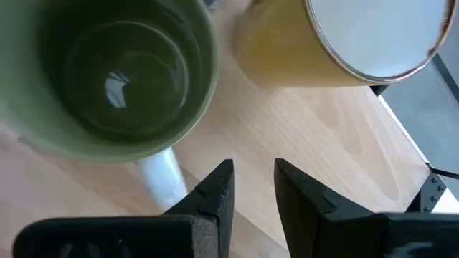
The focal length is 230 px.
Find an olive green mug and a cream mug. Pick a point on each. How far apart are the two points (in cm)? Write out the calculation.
Olive green mug: at (107, 72), depth ≈ 17.8 cm
Cream mug: at (344, 36), depth ≈ 10.1 cm
Gap in the image plane ≈ 14.5 cm
Depth gap = 17.8 − 10.1 = 7.7 cm
Total distance = √(gap in the image plane² + depth gap²) = √(14.5² + 7.7²) = 16.4 cm
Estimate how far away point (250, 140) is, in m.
0.221
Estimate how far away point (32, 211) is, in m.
0.206
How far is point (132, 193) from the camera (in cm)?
23.2
